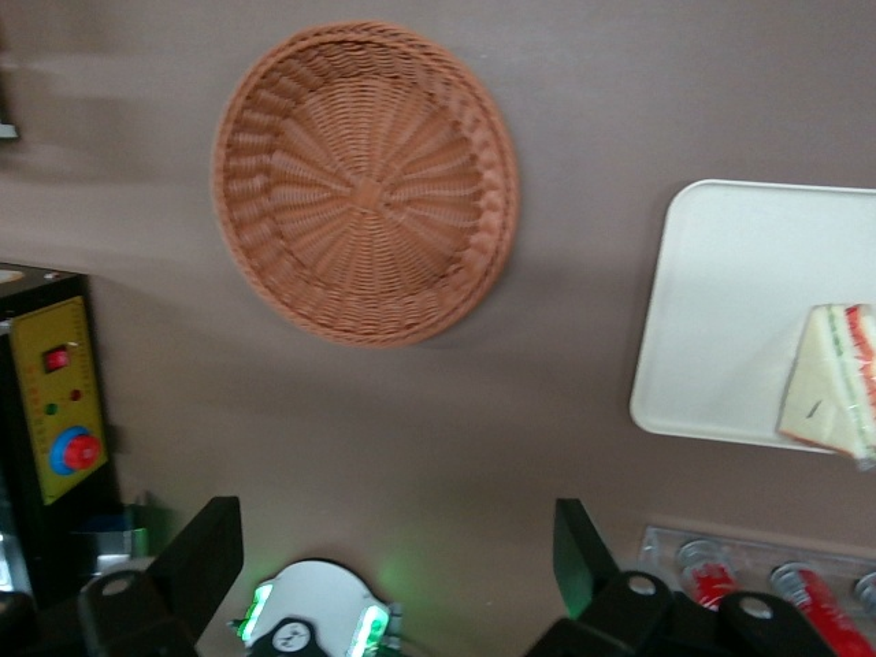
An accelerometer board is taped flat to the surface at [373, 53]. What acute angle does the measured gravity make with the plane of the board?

27°

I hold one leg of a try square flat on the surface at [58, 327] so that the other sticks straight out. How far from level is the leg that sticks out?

2°

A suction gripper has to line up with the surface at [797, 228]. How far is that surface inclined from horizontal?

1°

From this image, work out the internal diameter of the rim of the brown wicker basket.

28 cm

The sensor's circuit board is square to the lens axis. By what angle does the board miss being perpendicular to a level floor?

69°

